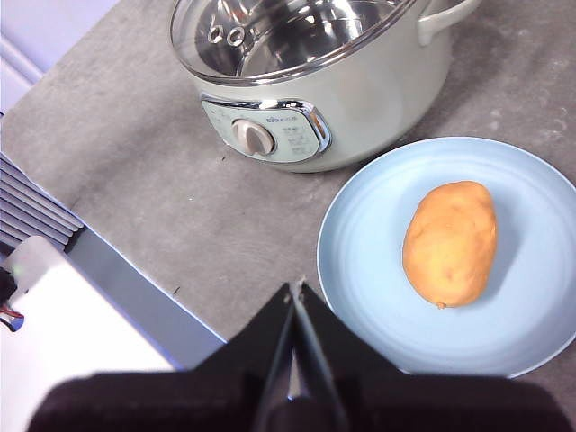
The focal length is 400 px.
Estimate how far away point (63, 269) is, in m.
0.47
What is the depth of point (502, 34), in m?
0.42
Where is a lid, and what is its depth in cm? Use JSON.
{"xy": [232, 42], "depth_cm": 42.1}
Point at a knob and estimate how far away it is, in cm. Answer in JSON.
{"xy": [255, 139], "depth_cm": 34.0}
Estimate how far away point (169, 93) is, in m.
0.56
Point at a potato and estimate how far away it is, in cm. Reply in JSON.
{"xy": [448, 251], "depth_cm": 26.8}
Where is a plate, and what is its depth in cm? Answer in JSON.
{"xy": [507, 333], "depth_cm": 28.3}
